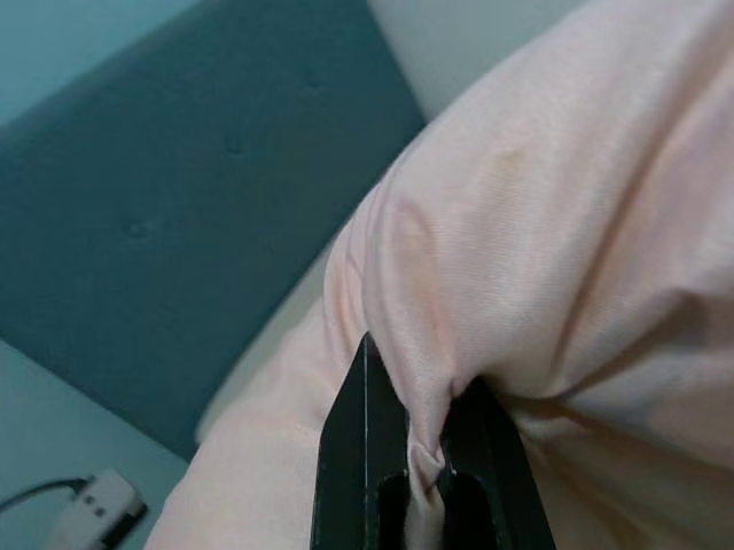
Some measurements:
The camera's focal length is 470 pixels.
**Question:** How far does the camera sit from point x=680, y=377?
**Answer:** Depth: 67 mm.

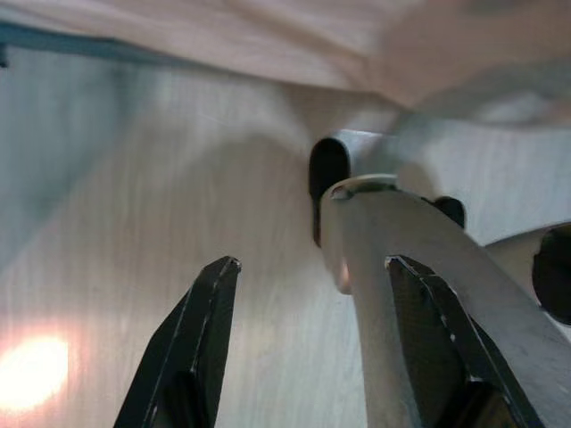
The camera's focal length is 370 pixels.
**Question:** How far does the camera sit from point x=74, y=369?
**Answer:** Depth: 635 mm.

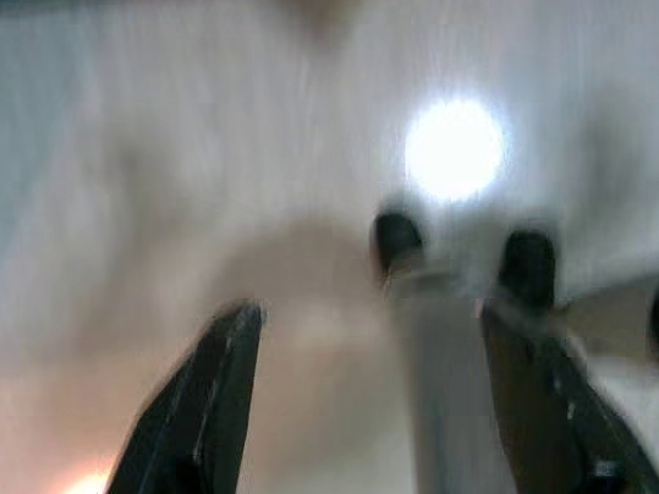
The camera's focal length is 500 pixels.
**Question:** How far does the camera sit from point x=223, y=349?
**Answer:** Depth: 87 mm.

